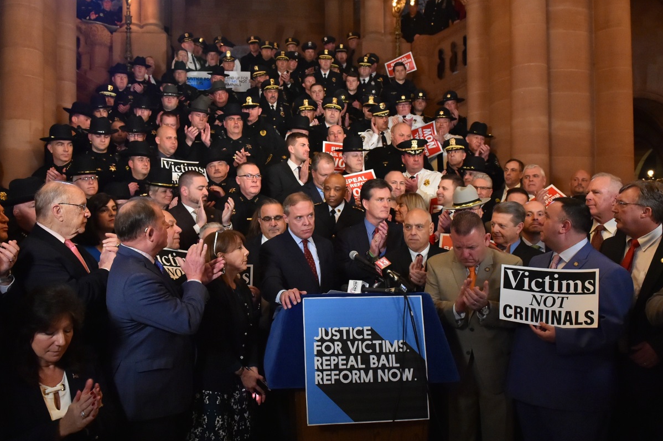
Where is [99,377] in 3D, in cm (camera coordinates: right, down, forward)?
(-131, 89, 379)

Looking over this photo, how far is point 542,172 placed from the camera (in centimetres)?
841

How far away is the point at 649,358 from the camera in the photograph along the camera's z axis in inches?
180

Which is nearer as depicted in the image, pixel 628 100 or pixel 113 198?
pixel 113 198

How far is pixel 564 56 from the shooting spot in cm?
1110

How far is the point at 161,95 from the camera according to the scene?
43.5 feet

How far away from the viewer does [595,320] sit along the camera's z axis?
399 cm

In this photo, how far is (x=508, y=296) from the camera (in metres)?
4.18

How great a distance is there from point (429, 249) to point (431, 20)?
44.4 ft

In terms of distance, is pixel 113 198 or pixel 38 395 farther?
pixel 113 198

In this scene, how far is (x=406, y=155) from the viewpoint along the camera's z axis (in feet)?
28.6

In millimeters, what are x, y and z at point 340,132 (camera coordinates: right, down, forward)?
(126, -1235, 9552)

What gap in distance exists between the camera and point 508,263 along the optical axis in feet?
15.9

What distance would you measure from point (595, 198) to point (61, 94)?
984 cm

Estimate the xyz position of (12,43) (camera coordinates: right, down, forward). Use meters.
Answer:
(-4.51, -2.50, 9.48)

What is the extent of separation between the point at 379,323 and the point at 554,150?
7.94 metres

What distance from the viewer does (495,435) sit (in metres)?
4.69

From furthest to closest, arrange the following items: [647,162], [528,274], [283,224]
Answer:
[647,162] → [283,224] → [528,274]

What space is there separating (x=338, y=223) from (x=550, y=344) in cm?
324

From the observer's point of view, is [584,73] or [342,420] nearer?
[342,420]

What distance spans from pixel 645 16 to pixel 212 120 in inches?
391

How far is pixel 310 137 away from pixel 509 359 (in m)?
6.36

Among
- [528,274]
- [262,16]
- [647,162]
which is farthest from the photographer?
[262,16]
